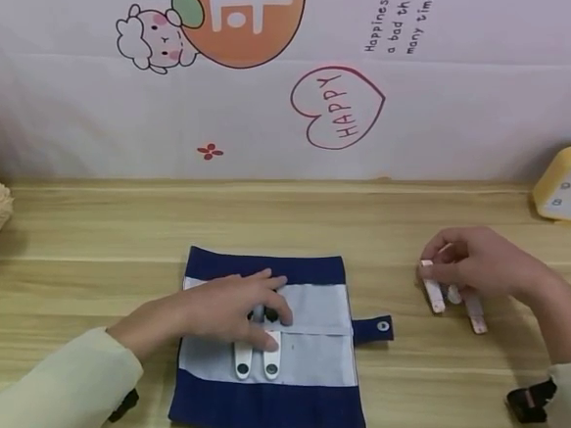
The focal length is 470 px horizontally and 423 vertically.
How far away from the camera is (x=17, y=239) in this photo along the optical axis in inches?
21.97

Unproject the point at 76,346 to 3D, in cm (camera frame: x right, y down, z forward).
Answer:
(-16.2, 11.5, 34.3)

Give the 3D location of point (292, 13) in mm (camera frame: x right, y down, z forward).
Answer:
(6, -222, 472)

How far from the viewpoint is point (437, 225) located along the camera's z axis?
0.65 meters

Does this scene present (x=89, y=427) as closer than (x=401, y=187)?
Yes

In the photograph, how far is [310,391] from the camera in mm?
454

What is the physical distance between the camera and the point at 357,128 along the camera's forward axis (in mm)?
611

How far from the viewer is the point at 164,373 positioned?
45.4cm

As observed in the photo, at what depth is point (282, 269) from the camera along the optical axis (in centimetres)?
55.8

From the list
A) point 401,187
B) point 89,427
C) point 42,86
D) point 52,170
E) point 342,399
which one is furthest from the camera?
point 401,187

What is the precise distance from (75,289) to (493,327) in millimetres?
471

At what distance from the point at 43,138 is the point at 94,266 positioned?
0.20 m

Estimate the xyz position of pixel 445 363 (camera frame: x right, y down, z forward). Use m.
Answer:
(0.160, 0.168, 0.498)

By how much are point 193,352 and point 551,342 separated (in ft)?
1.05

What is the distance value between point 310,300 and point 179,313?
18.7 cm

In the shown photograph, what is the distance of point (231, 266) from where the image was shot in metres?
0.55

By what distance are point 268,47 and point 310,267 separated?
280 mm

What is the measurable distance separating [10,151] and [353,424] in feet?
1.83

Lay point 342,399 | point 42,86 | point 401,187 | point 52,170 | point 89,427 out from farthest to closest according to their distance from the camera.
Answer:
point 401,187 > point 52,170 > point 42,86 > point 342,399 > point 89,427

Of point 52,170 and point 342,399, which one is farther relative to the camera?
point 52,170

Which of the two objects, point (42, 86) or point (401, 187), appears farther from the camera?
point (401, 187)

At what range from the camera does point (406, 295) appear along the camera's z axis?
0.55 meters

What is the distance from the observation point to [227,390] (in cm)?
44.5
